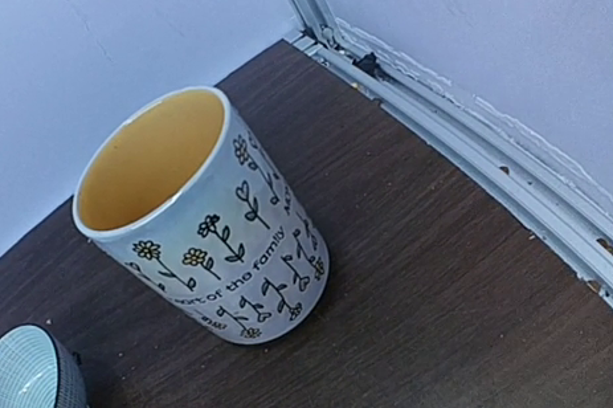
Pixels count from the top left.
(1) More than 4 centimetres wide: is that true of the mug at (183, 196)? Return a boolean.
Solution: True
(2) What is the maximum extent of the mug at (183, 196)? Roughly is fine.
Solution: It's 14 centimetres long.
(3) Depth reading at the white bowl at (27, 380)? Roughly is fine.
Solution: 28 centimetres.
